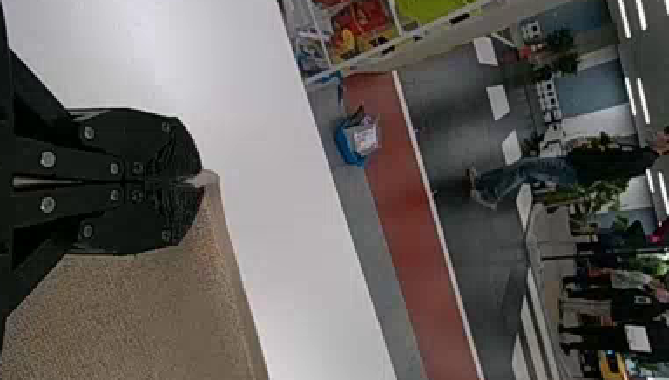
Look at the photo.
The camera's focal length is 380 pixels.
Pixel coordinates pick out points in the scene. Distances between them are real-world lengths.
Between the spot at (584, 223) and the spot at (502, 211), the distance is 4.3 m.
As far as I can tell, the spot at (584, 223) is 7.9 m from the camera.
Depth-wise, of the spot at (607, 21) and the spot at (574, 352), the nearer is the spot at (574, 352).
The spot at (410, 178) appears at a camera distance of 2.7 m.
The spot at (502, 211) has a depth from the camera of 4.9 m.
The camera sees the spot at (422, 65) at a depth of 3.5 m.
